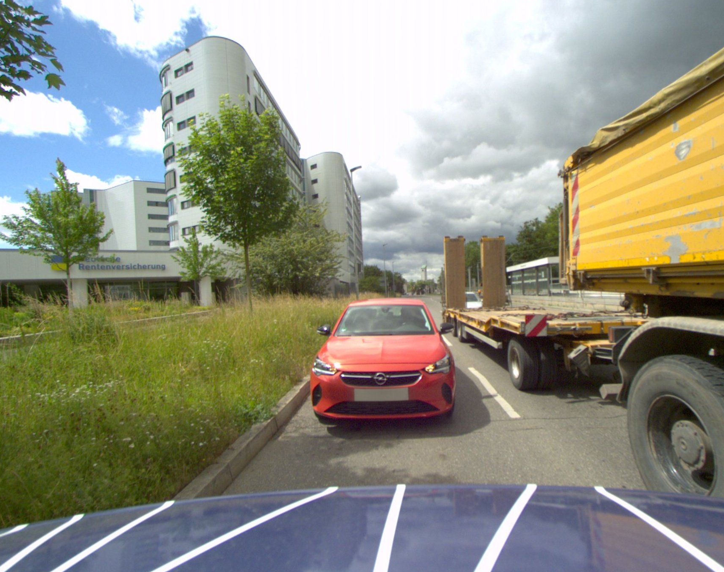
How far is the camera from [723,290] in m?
1.73

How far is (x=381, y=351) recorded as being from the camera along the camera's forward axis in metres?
4.71

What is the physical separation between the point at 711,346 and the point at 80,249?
21902mm

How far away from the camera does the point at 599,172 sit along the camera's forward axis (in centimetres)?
283

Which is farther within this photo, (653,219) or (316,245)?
(316,245)

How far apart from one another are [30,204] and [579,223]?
20.6 m

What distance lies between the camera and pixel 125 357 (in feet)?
20.4

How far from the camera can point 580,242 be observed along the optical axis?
125 inches

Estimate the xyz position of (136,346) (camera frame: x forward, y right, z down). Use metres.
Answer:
(6.68, -3.59, 0.99)

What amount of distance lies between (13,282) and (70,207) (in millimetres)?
26583

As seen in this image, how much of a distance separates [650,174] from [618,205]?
0.37 m

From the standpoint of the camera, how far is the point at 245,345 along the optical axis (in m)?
7.51

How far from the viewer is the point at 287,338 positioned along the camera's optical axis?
27.2ft

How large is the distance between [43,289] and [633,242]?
55342 millimetres

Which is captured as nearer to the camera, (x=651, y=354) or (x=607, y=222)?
(x=651, y=354)

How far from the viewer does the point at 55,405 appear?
5210 mm

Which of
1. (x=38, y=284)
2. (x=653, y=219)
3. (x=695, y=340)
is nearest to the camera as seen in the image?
(x=653, y=219)

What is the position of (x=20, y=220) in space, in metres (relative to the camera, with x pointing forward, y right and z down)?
(16.62, -13.10, -2.53)

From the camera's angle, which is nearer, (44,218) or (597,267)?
(597,267)

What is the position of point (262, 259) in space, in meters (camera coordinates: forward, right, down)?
(20.91, -5.03, -1.36)

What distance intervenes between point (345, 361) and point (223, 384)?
6.82 feet

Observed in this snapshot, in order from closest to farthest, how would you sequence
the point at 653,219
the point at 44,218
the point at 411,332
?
the point at 653,219 → the point at 411,332 → the point at 44,218

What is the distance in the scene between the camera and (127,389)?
514 centimetres
